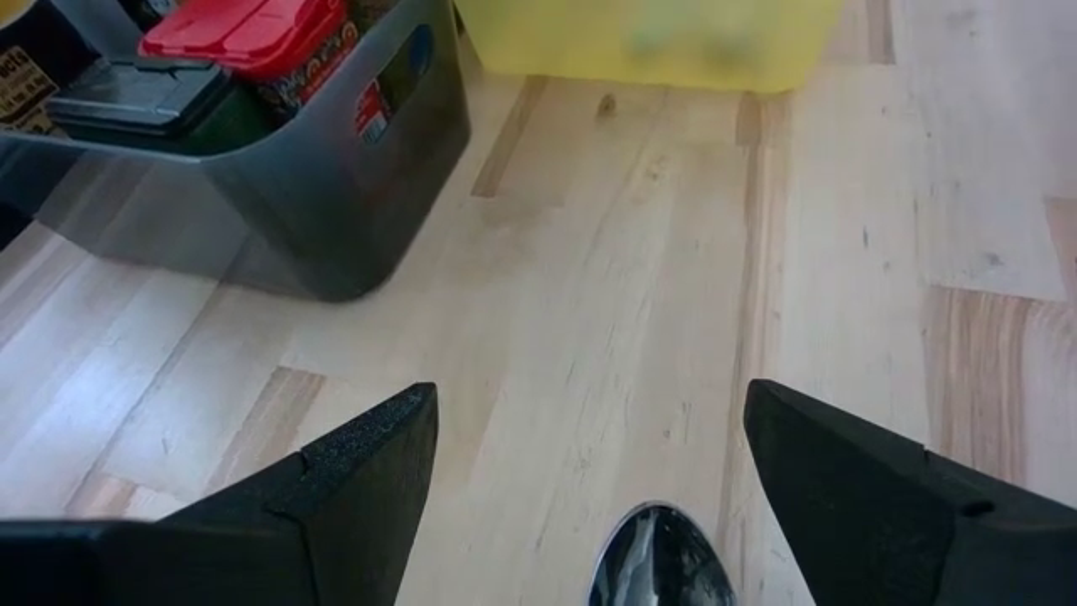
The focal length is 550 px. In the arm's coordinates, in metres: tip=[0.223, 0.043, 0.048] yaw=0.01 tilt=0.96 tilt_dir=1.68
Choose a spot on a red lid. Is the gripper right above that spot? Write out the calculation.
Red lid: at (259, 36)
Spot straight below the gripper: (609, 494)
Gap right in the picture ≈ -0.099 m
Gap up in the picture ≈ 0.124 m
Picture right, in the arm's axes = (cos(yaw), sin(yaw)) = (cos(0.01), sin(0.01)) = (1.000, 0.010)
Picture up, in the arm's axes = (-sin(yaw), cos(yaw)) = (-0.010, 1.000)
Move = gap right · picture right + gap up · picture up = -0.099 · (1.000, 0.010) + 0.124 · (-0.010, 1.000) = (-0.100, 0.123) m
Target = tip + move = (0.223, 0.043) + (-0.100, 0.123) = (0.123, 0.166) m
Distance to move = √((-0.100)² + 0.123²) = 0.159 m
Lined up (within 0.02 m)? 0.159 ≥ 0.02, so no
